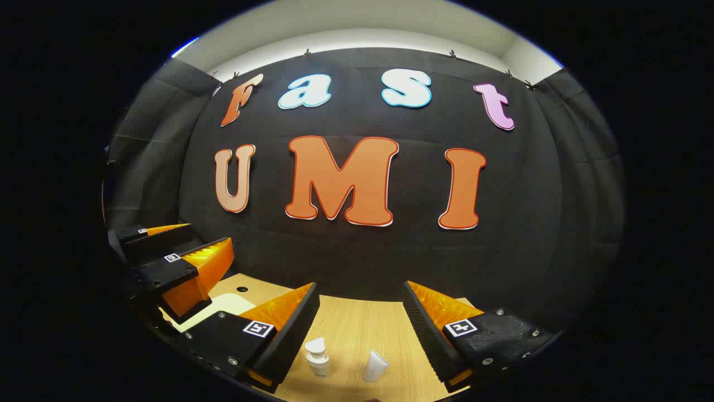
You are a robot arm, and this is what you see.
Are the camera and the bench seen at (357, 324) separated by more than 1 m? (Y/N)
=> N.
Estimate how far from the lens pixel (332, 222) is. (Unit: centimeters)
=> 54.7 cm from the camera.
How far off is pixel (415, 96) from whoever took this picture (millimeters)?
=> Approximately 439 mm.
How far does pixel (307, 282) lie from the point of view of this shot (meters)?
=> Approximately 0.647 m.
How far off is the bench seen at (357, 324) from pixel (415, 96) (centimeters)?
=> Best guess: 84.8 cm.
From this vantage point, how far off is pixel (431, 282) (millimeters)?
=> Maybe 560 mm.
